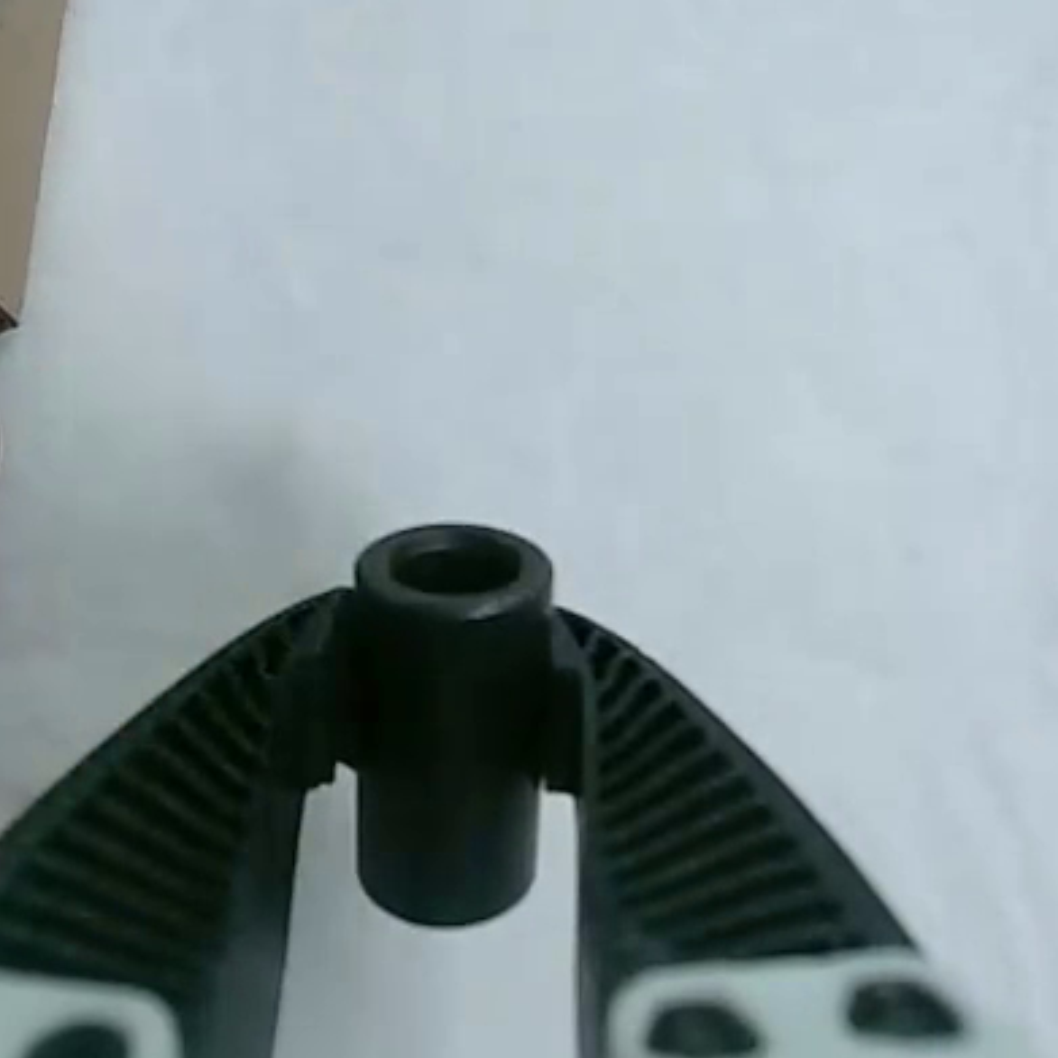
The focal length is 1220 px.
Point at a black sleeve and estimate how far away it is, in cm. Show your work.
Pixel: (447, 777)
Edges: (448, 927), (461, 527)
Size in the image = sqrt((461 - 448)^2 + (927 - 527)^2) = 400 px
Physical size ≈ 4.2 cm
Depth = focal length * physical size / size in the image = 1220 * 4.2 / 400 = 12.8 cm
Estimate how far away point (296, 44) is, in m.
0.177
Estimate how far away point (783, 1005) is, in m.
0.076
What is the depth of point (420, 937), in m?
0.154
